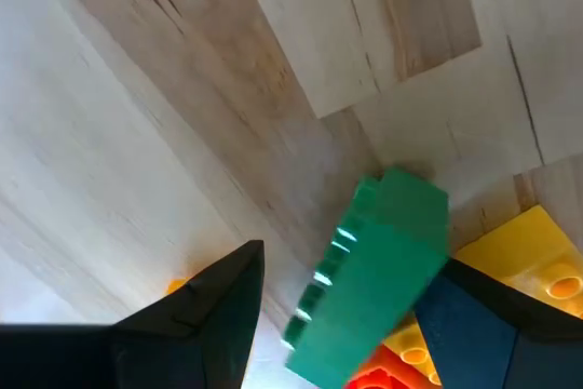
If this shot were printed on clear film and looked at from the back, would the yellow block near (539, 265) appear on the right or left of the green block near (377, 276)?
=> Left
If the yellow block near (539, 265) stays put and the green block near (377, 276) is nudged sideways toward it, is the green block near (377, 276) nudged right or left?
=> Right
